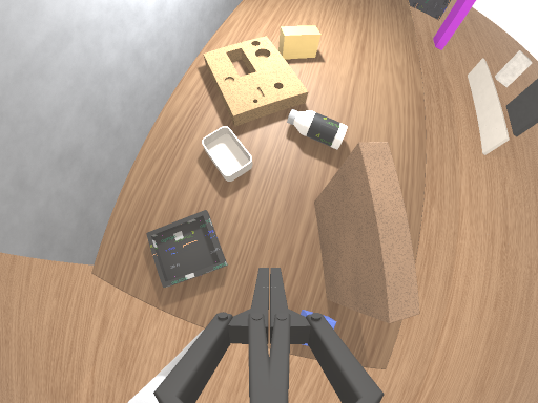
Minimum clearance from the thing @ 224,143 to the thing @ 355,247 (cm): 13.5 centimetres
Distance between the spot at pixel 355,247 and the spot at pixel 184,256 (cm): 29.0 centimetres
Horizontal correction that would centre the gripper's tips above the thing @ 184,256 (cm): 14.2 centimetres
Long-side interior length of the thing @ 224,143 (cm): 9.2 centimetres
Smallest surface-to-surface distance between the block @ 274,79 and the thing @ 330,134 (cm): 2.6 centimetres
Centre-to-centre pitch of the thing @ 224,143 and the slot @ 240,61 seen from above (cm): 23.1 centimetres
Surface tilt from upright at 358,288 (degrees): 0 degrees
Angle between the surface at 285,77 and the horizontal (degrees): 0 degrees
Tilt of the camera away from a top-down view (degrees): 16 degrees
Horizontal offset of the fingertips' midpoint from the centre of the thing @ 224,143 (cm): 23.0 centimetres
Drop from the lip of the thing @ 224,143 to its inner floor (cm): 2.6 centimetres
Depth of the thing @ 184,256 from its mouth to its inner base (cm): 1.5 centimetres
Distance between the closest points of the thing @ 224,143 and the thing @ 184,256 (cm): 7.0 centimetres
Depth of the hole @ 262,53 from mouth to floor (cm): 2.1 centimetres
